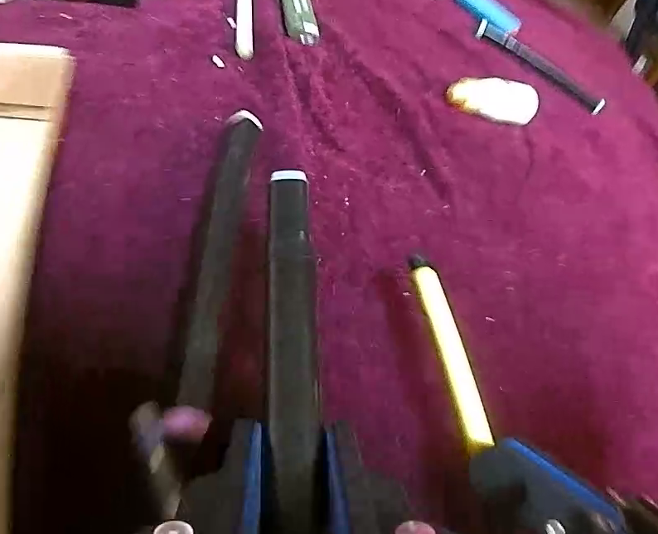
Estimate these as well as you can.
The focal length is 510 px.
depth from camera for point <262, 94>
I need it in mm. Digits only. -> 260
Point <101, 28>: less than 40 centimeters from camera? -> yes
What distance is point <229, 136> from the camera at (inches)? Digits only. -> 9
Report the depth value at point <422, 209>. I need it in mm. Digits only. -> 257
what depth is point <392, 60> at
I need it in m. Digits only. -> 0.33
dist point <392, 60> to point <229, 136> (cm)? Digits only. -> 16
